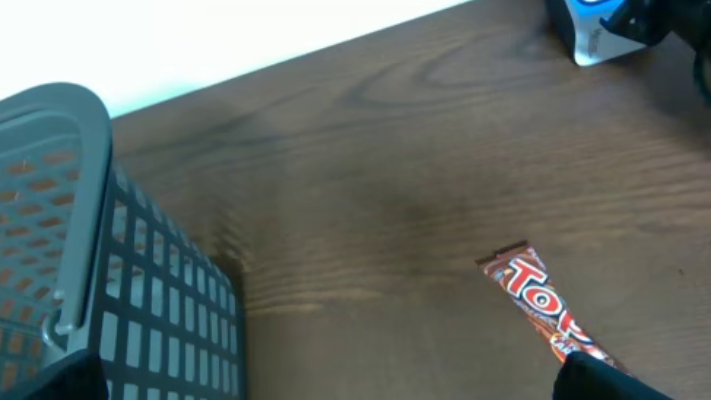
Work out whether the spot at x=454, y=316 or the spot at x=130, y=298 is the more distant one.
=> spot at x=454, y=316
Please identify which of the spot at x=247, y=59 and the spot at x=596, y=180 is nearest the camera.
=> spot at x=596, y=180
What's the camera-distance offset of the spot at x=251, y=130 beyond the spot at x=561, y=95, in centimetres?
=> 9.3
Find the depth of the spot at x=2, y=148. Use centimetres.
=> 32.3
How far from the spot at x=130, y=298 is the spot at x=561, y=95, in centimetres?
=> 47.1
